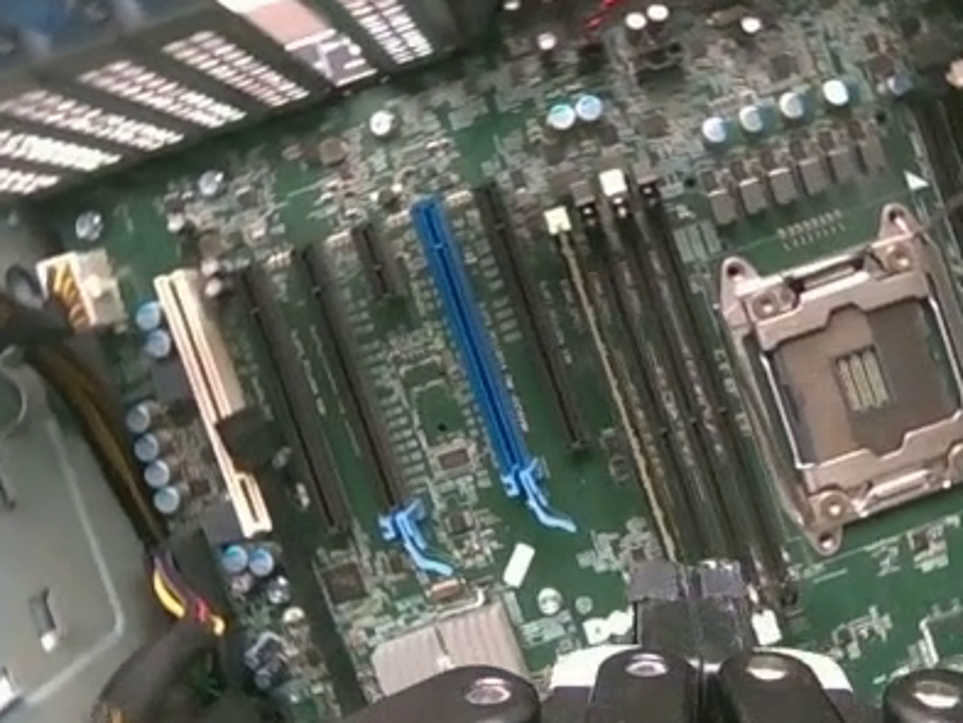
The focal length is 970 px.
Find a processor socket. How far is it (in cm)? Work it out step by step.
Pixel: (866, 388)
Endpoints: (824, 261), (905, 503)
Size in pixels = √((905 − 824)² + (503 − 261)²) = 255 px
Actual size ≈ 8.4 cm
Distance = focal length × actual size ÷ size in pixels = 970 × 8.4 ÷ 255 = 32.0 cm
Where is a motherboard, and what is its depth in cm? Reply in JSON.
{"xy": [726, 270], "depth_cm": 32.0}
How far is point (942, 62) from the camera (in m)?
0.317
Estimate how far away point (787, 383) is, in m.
0.319
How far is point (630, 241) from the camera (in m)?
0.316
